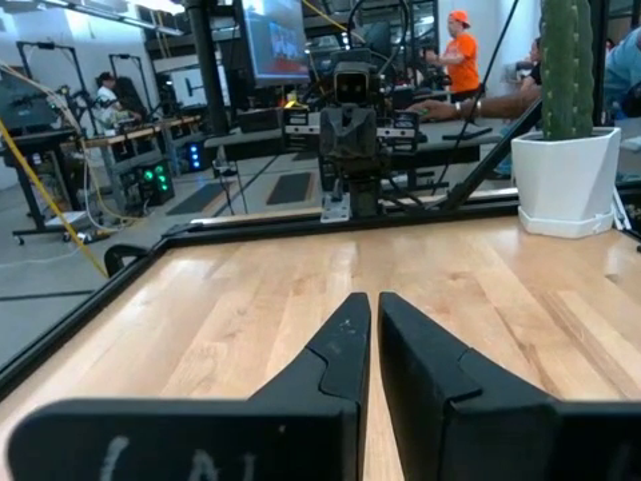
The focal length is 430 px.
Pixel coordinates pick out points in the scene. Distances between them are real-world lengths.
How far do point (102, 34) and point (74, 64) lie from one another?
27.07 inches

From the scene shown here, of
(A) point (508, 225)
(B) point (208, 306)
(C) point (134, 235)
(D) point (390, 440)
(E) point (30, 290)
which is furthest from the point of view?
(C) point (134, 235)

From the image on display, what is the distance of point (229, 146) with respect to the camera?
45.84 inches

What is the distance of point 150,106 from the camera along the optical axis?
4927 millimetres

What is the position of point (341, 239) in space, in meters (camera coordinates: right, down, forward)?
(0.035, -0.001, 0.718)

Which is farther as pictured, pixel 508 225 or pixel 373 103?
pixel 508 225

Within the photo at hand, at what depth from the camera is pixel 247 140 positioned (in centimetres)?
113.4

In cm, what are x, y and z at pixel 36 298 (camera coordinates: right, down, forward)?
(-185.9, 38.2, 286.5)

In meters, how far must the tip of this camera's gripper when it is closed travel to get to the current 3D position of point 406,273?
0.465

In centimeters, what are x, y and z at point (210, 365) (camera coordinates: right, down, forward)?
(-10.7, 12.2, 42.4)

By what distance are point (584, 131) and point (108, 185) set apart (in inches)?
187.44

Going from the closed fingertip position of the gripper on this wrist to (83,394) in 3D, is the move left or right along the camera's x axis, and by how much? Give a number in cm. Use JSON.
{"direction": "left", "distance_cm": 23.3}

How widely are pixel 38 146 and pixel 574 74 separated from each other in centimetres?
441.9

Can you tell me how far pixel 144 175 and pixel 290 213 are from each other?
4310 millimetres

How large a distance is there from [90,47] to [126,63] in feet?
1.287

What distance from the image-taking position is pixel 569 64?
22.00 inches

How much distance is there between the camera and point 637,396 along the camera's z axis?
309 millimetres

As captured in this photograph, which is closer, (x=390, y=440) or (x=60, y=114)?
(x=390, y=440)

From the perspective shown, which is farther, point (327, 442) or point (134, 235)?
point (134, 235)

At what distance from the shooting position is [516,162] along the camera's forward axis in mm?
640

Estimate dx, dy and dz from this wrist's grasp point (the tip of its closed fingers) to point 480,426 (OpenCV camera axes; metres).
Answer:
(0.005, 0.001, -0.060)

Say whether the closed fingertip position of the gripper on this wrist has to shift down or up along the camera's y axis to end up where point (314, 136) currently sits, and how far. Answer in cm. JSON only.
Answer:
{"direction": "up", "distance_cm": 15.9}

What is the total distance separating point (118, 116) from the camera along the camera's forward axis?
435.6cm

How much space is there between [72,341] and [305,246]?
1.138ft

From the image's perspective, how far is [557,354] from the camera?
14.41 inches

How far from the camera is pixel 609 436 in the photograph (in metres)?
0.034

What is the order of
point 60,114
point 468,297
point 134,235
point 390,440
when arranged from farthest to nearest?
point 60,114
point 134,235
point 468,297
point 390,440
